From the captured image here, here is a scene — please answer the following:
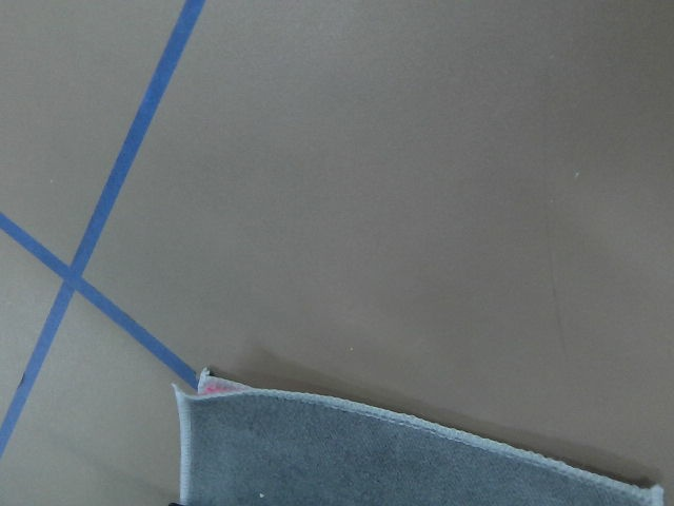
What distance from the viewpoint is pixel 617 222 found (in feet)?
0.691

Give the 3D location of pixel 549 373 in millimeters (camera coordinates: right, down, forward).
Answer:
(101, 58, 230)

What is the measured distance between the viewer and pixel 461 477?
24.5cm

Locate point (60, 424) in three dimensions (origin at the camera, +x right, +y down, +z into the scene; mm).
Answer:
(-191, 119, 334)

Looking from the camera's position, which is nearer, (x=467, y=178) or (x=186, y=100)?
(x=467, y=178)

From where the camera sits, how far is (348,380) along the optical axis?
0.858ft

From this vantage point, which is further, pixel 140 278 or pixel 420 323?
pixel 140 278

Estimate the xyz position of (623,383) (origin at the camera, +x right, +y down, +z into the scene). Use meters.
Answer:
(0.131, 0.060, 0.221)

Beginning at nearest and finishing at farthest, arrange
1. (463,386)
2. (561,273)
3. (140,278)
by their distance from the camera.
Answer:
(561,273)
(463,386)
(140,278)

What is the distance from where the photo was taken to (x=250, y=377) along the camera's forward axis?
279mm

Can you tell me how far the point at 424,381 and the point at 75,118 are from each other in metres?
0.249

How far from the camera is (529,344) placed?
0.757 feet

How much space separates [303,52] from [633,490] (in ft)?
0.848

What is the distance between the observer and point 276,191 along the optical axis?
0.837 feet

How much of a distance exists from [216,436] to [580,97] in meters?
0.259

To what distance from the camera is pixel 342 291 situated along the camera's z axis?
0.833 feet

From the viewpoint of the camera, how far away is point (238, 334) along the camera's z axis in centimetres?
27.7

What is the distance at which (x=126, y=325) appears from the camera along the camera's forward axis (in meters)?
0.301

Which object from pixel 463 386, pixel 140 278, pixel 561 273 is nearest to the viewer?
pixel 561 273

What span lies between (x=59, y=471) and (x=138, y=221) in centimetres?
20.0

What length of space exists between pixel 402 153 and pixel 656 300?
13.0 centimetres

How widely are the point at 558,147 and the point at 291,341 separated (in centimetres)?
16.4

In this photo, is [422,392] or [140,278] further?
[140,278]
